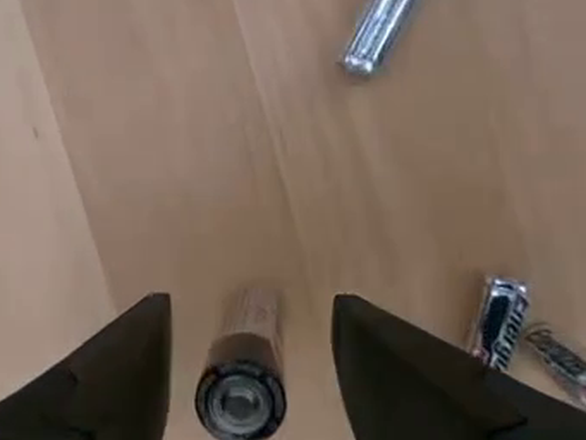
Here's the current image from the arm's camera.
the small dark-and-silver cylindrical battery @ x=243, y=403 horizontal offset from tool tip - 0.2 in to the left
